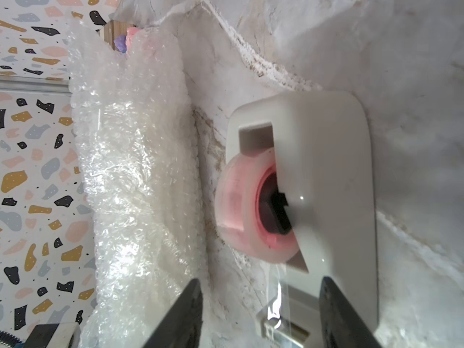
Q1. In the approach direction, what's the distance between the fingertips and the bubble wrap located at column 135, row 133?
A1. 10.3 centimeters along the approach axis.

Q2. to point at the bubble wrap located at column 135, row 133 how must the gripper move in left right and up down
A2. Jog 9.3 centimeters left and 1.9 centimeters up.

